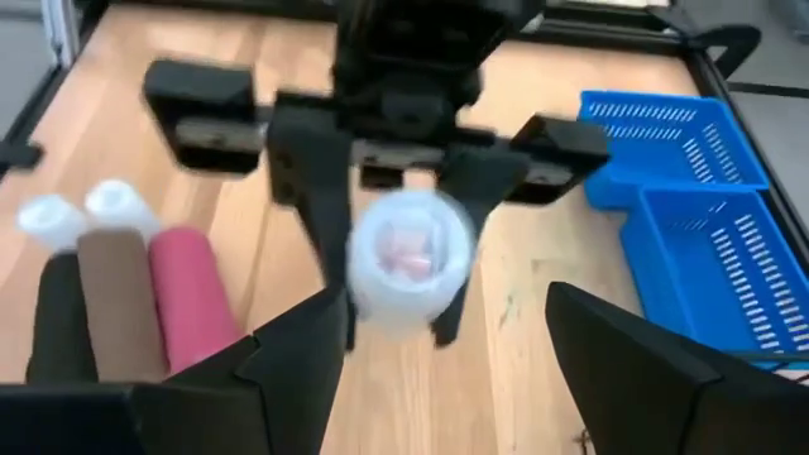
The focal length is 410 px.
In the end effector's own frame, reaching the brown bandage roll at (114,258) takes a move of 21.2 cm to the left, 6.1 cm down and 15.4 cm forward.
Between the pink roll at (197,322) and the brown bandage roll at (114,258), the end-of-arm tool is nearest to the pink roll.
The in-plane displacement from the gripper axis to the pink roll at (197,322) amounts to 15.4 cm to the left and 10.2 cm down.
